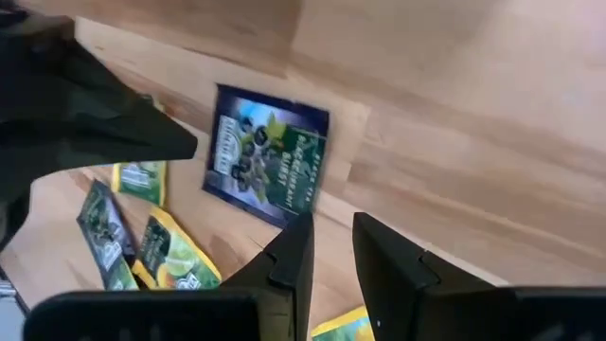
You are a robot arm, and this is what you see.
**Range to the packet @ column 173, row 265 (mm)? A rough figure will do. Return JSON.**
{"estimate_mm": 208}

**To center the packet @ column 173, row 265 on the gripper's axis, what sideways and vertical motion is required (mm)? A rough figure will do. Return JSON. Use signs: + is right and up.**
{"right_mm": -102, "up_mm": -78}

